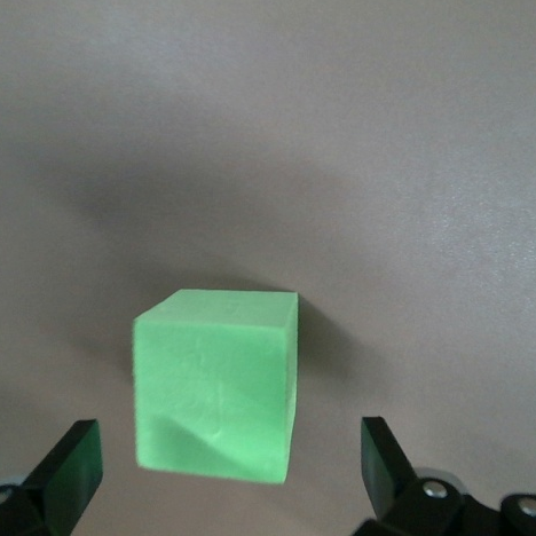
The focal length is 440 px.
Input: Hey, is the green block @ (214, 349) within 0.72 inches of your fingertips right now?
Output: No.
